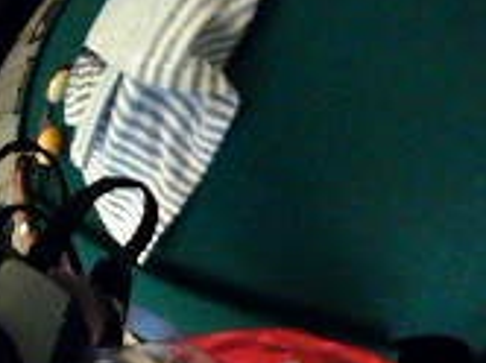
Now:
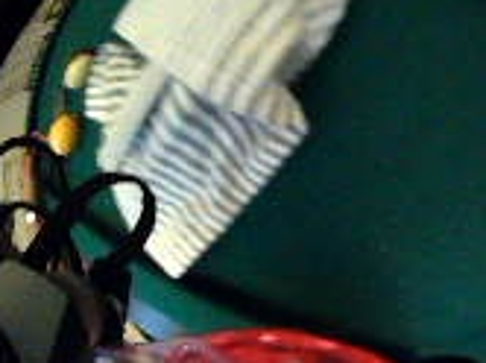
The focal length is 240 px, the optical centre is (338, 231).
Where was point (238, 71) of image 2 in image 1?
[164, 55]
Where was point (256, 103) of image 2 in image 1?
[178, 77]
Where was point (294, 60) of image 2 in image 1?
[219, 34]
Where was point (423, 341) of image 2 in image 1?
[405, 320]
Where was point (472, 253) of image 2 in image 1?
[445, 218]
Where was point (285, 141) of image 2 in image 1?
[224, 116]
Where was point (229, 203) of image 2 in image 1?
[180, 183]
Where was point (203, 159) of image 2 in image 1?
[155, 143]
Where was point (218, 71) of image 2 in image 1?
[149, 59]
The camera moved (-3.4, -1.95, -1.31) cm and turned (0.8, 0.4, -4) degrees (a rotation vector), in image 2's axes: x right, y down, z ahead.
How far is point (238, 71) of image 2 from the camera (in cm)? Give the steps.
Match in image 1: (164, 55)
Lens distortion: too large to triangulate
Depth by eye ≈ 8.8 cm
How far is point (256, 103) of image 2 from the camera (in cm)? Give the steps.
Match in image 1: (178, 77)
Lens distortion: too large to triangulate
Depth by eye ≈ 9.9 cm
